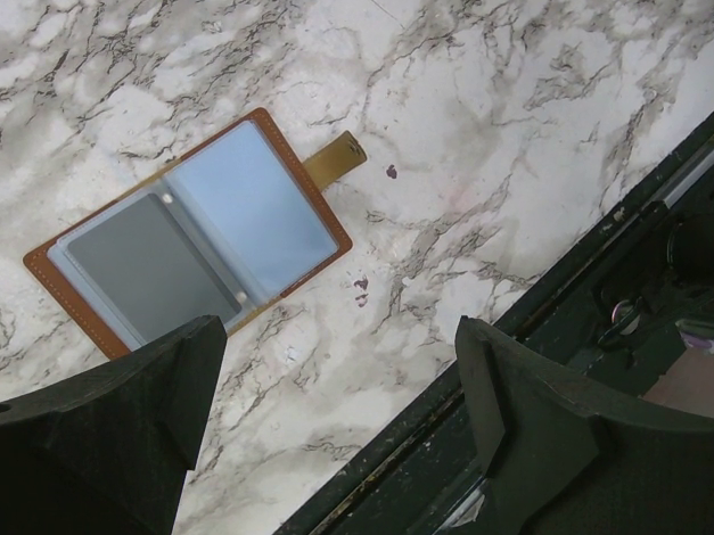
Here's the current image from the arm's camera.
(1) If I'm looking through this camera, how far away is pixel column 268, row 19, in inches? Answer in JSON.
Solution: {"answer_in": 11}
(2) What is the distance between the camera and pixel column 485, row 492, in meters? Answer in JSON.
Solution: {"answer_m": 0.34}
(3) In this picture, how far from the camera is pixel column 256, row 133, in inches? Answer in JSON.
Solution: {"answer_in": 10}
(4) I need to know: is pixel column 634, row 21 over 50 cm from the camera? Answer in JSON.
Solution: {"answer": false}
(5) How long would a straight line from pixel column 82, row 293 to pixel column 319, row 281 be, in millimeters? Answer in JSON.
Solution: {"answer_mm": 137}
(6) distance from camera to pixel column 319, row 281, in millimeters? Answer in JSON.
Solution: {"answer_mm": 297}
